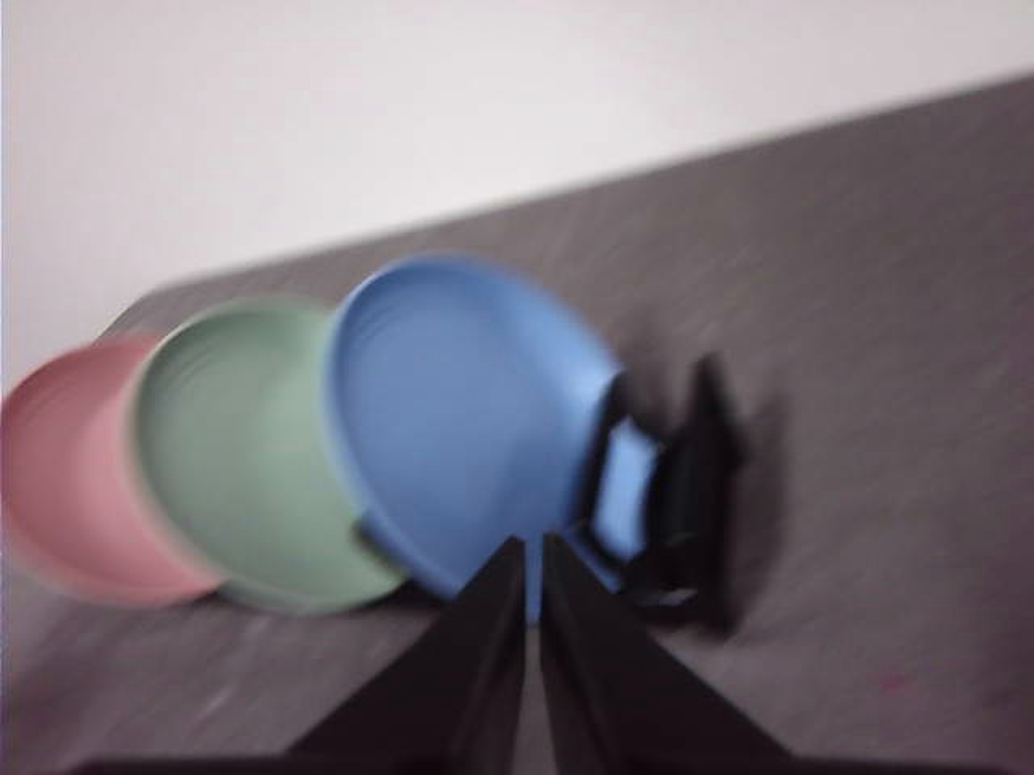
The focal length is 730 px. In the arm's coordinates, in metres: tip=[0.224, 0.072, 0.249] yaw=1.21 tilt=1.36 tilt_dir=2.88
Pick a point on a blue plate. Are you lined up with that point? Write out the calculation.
Blue plate: at (464, 386)
Spot straight below the gripper: below the image
Gap right in the image ≈ -0.086 m
Gap up in the image ≈ 0.236 m
Image right, in the arm's axes = (cos(yaw), sin(yaw)) = (cos(1.21), sin(1.21)) = (0.353, 0.936)
Image up, in the arm's axes = (-sin(yaw), cos(yaw)) = (-0.936, 0.353)
Move = gap right × image right + gap up × image up = -0.086 × (0.353, 0.936) + 0.236 × (-0.936, 0.353) = (-0.251, 0.003) m
Target = tip + move = (0.224, 0.072) + (-0.251, 0.003) = (-0.027, 0.075) m
Distance to move = √((-0.251)² + 0.003²) = 0.251 m
Lined up (within 0.02 m)? 0.251 ≥ 0.02, so no
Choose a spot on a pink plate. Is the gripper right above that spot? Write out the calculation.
Pink plate: at (81, 523)
Spot straight below the gripper: below the image
Gap right in the image ≈ -0.356 m
Gap up in the image ≈ 0.245 m
Image right, in the arm's axes = (cos(yaw), sin(yaw)) = (cos(1.21), sin(1.21)) = (0.353, 0.936)
Image up, in the arm's axes = (-sin(yaw), cos(yaw)) = (-0.936, 0.353)
Move = gap right × image right + gap up × image up = -0.356 × (0.353, 0.936) + 0.245 × (-0.936, 0.353) = (-0.355, -0.247) m
Target = tip + move = (0.224, 0.072) + (-0.355, -0.247) = (-0.131, -0.175) m
Distance to move = √((-0.355)² + (-0.247)²) = 0.432 m
Lined up (within 0.02 m)? 0.432 ≥ 0.02, so no
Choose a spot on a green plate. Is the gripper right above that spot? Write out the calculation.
Green plate: at (228, 435)
Spot straight below the gripper: below the image
Gap right in the image ≈ -0.234 m
Gap up in the image ≈ 0.253 m
Image right, in the arm's axes = (cos(yaw), sin(yaw)) = (cos(1.21), sin(1.21)) = (0.353, 0.936)
Image up, in the arm's axes = (-sin(yaw), cos(yaw)) = (-0.936, 0.353)
Move = gap right × image right + gap up × image up = -0.234 × (0.353, 0.936) + 0.253 × (-0.936, 0.353) = (-0.319, -0.130) m
Target = tip + move = (0.224, 0.072) + (-0.319, -0.130) = (-0.095, -0.058) m
Distance to move = √((-0.319)² + (-0.130)²) = 0.344 m
Lined up (within 0.02 m)? 0.344 ≥ 0.02, so no
